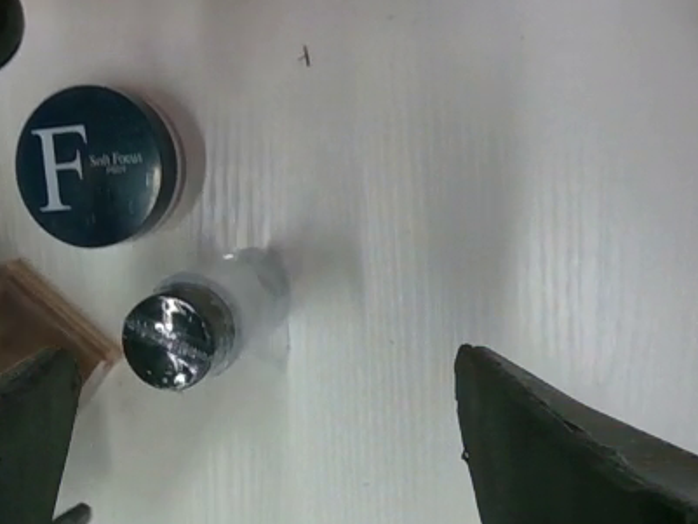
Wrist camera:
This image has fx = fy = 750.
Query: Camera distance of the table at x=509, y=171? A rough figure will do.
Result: The camera is 286 millimeters from the table at x=509, y=171.
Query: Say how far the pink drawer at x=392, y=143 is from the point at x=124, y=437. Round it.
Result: No pink drawer in view, so I can't say.
